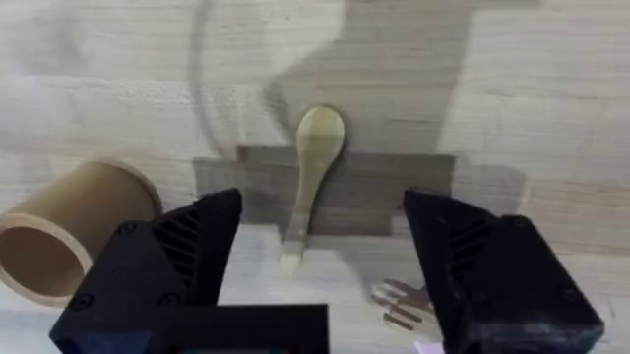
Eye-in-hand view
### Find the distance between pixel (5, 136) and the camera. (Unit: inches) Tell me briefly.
I'd say 8.4 inches.

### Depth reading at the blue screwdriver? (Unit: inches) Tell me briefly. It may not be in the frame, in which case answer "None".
None

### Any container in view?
Yes

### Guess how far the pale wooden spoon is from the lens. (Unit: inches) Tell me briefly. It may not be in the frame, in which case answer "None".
7.8 inches from the camera.

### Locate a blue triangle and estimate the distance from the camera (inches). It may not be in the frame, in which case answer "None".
None

